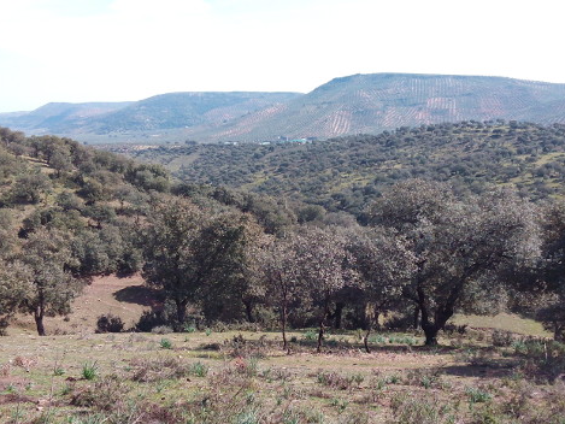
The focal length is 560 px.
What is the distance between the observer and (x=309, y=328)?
102ft

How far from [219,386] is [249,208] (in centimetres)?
5629

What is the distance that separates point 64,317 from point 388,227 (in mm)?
23332

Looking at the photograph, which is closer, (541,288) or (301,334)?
(541,288)

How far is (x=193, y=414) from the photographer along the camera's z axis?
9.27 metres

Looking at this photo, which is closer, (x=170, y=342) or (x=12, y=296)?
(x=170, y=342)

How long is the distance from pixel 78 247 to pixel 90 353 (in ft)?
112

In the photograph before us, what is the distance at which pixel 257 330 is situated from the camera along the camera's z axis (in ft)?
88.1

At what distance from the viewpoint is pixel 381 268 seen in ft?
70.1

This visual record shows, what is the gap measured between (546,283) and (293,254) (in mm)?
9361

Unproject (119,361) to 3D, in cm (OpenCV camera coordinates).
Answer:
(-442, 411, 1500)

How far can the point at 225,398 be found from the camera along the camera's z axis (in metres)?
10.6

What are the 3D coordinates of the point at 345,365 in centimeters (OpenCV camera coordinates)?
(197, 484, 1707)

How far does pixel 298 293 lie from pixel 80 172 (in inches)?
2207

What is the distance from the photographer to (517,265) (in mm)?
20766

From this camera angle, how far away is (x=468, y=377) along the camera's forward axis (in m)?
15.1

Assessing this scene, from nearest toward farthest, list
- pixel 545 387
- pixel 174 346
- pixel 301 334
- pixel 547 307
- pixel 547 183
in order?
pixel 545 387 < pixel 174 346 < pixel 301 334 < pixel 547 307 < pixel 547 183

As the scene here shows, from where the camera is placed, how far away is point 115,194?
66.9 metres

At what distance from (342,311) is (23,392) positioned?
84.9ft

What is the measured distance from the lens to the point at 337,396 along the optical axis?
462 inches

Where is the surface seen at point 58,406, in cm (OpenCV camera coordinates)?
(-399, 349, 980)

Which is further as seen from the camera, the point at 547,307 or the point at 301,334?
the point at 547,307

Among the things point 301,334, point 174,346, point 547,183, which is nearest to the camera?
point 174,346
